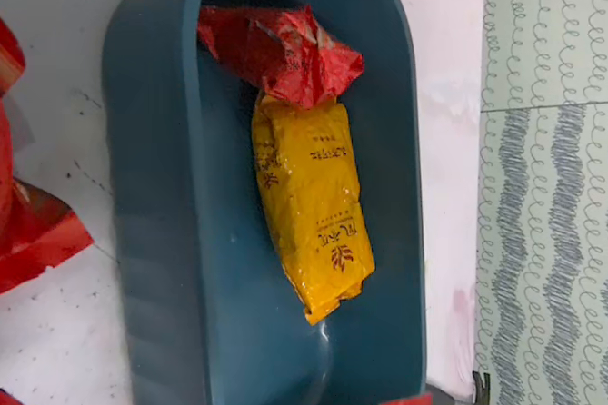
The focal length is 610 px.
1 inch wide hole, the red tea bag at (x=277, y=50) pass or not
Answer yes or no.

No

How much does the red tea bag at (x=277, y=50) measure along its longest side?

7.1 centimeters

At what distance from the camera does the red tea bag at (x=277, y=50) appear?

26.0 centimeters

